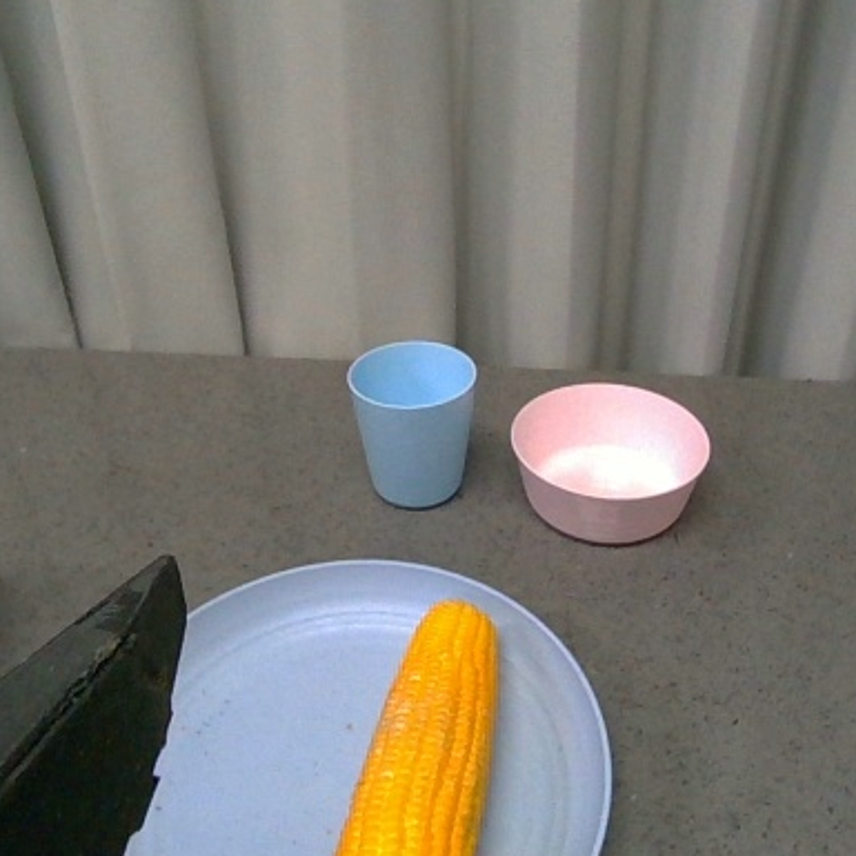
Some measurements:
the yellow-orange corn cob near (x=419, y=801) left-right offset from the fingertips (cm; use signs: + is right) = -2.2
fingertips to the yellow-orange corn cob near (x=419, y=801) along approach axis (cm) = 12.7
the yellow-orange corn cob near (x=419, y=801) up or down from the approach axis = down
